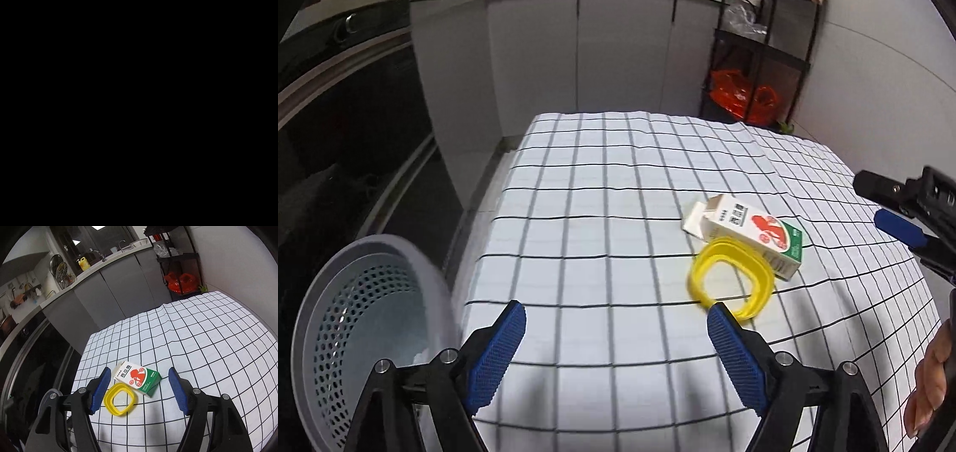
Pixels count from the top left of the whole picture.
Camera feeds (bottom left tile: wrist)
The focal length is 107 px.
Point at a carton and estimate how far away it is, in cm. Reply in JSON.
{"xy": [139, 378], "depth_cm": 21.2}
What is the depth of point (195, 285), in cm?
58.2
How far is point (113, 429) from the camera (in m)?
0.175
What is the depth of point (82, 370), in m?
0.350
